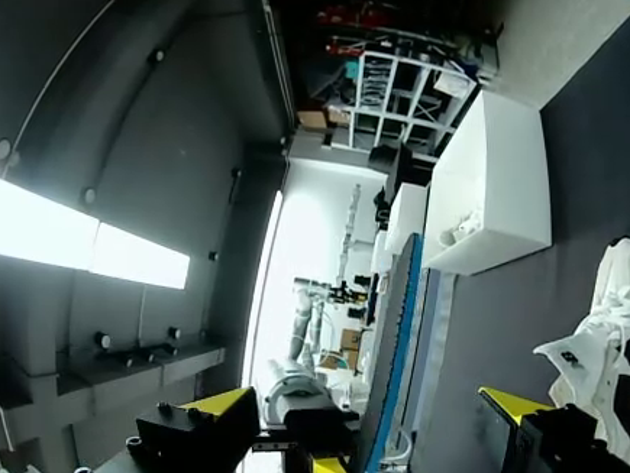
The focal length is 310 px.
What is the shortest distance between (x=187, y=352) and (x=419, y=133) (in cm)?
485.1

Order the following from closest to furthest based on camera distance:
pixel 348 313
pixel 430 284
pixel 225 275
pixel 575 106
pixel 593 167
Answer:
pixel 593 167
pixel 575 106
pixel 430 284
pixel 348 313
pixel 225 275

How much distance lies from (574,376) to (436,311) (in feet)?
2.89

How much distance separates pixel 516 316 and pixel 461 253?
0.566ft

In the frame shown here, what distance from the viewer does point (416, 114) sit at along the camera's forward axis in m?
4.10

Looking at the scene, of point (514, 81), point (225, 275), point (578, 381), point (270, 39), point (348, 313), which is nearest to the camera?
point (578, 381)

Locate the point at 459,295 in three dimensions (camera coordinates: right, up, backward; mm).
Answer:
(417, -166, -796)

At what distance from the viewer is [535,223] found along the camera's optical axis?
40.7cm

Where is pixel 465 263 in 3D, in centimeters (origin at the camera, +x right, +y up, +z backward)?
(34.7, -5.7, -64.1)

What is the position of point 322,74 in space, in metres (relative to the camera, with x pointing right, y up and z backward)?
(0.009, 1.869, -3.152)

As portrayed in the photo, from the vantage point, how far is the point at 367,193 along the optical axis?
500.9 cm

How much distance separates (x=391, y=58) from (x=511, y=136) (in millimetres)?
2983

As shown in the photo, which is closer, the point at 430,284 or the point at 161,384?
the point at 430,284

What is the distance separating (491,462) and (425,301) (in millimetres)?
853

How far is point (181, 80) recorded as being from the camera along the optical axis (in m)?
3.05

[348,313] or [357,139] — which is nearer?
[348,313]

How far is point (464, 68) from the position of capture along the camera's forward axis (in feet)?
8.69

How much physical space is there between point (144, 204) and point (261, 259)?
238.7 cm

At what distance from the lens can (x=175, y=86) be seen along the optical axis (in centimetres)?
299.3

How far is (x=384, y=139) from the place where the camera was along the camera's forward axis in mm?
5035

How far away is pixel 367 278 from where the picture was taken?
13.052ft

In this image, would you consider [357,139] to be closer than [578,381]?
No

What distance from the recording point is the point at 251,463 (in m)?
4.28
